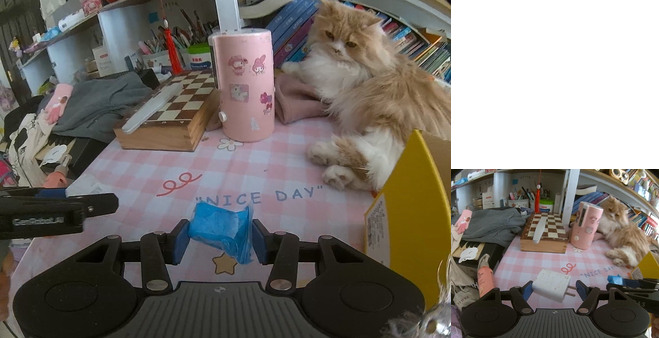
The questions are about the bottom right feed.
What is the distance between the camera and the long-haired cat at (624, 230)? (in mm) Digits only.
348
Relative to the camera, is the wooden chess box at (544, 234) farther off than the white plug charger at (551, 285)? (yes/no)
Yes.
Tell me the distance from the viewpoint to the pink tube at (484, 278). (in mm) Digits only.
163
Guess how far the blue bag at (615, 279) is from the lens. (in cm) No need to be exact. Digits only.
17
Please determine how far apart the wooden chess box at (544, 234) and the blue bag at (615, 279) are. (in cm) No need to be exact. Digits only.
24
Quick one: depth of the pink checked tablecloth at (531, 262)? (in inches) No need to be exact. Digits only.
11
